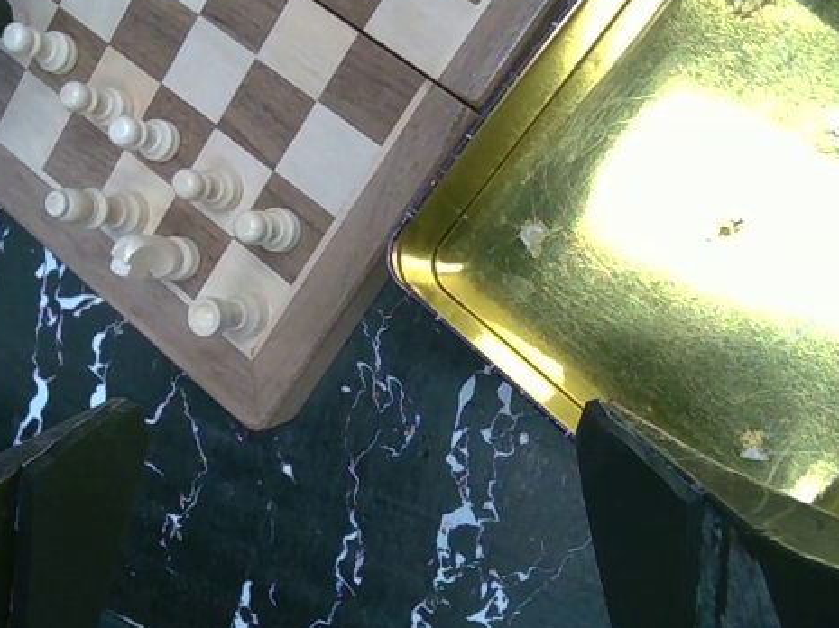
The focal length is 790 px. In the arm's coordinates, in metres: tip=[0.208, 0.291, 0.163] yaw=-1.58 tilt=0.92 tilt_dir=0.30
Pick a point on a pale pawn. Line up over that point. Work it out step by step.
Pale pawn: at (264, 228)
Where the gripper would land: (513, 372)
Offset right in the picture ≈ -0.076 m
Offset up in the picture ≈ 0.050 m
Picture right, in the arm's axes = (cos(yaw), sin(yaw)) = (cos(-1.58), sin(-1.58)) = (-0.009, -1.000)
Picture up, in the arm's axes = (-sin(yaw), cos(yaw)) = (1.000, -0.009)
Move = offset right * picture right + offset up * picture up = -0.076 * (-0.009, -1.000) + 0.050 * (1.000, -0.009) = (0.051, 0.076) m
Target = tip + move = (0.208, 0.291) + (0.051, 0.076) = (0.259, 0.367) m
Distance to move = sqrt(0.051^2 + 0.076^2) = 0.092 m
Lined up before the move (within 0.02 m)? 0.092 >= 0.02, so no
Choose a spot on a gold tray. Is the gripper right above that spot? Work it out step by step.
Gold tray: at (780, 230)
Where the gripper would land: (513, 372)
Offset right in the picture ≈ 0.087 m
Offset up in the picture ≈ 0.048 m
Picture right, in the arm's axes = (cos(yaw), sin(yaw)) = (cos(-1.58), sin(-1.58)) = (-0.009, -1.000)
Picture up, in the arm's axes = (-sin(yaw), cos(yaw)) = (1.000, -0.009)
Move = offset right * picture right + offset up * picture up = 0.087 * (-0.009, -1.000) + 0.048 * (1.000, -0.009) = (0.047, -0.087) m
Target = tip + move = (0.208, 0.291) + (0.047, -0.087) = (0.255, 0.204) m
Distance to move = sqrt(0.047^2 + (-0.087)^2) = 0.099 m
Lined up (within 0.02 m)? 0.099 >= 0.02, so no
